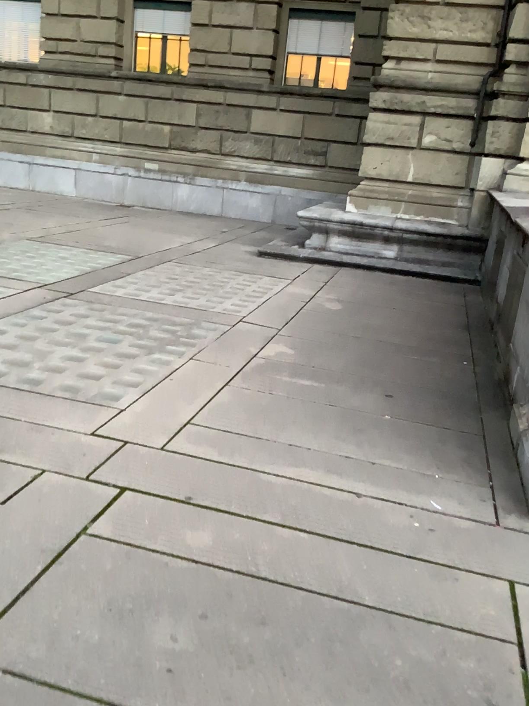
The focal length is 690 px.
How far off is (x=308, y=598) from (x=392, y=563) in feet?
1.51

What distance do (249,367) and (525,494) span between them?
211 centimetres

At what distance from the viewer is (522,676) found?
2291 mm

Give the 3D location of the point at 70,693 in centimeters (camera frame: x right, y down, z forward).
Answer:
(-56, 98, 202)

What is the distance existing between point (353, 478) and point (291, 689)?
1.50 meters

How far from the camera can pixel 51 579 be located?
8.17ft

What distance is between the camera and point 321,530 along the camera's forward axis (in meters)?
3.03

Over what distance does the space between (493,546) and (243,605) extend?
1.22m

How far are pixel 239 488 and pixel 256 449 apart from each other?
45cm

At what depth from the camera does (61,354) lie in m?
4.83

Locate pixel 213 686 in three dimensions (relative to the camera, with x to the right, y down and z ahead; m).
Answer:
(-0.15, 1.01, 2.11)

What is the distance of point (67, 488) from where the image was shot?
10.2ft

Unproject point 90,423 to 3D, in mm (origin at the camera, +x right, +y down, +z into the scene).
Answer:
(-958, 386, 3795)

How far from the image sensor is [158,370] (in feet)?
15.5

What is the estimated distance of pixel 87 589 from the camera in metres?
2.47

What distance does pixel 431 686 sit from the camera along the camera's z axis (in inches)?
87.1

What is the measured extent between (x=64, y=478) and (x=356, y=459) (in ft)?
5.04

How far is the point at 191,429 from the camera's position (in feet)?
12.8
